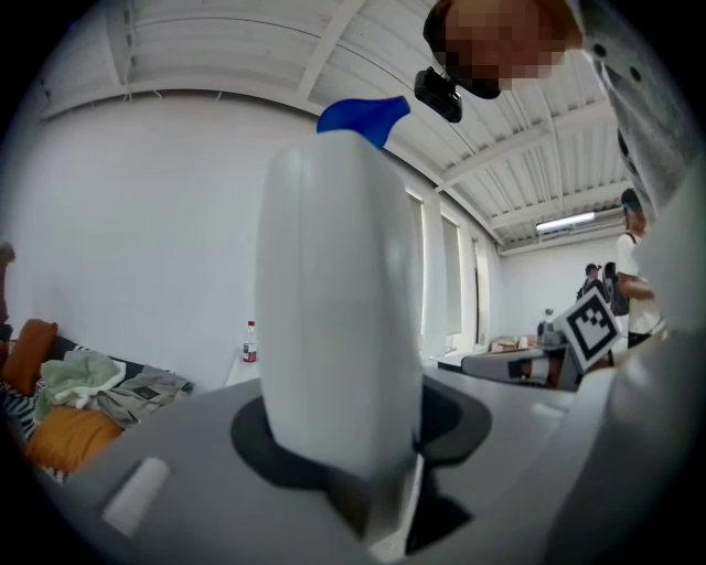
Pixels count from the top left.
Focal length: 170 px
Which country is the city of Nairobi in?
Kenya
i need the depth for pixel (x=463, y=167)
1.59 m
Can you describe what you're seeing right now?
A white container with a blue top stands close up on a grey surface in a white-walled room, with piled fabrics on the left and people on the right.
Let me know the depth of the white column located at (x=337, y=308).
0.05 m
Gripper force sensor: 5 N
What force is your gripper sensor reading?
My gripper force sensor is reading 5 N.
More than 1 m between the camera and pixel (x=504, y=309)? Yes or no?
yes
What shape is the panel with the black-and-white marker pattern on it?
Square
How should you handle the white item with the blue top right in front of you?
Grip it firmly around its body and keep it upright, without squeezing too hard.
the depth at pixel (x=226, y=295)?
0.77 m
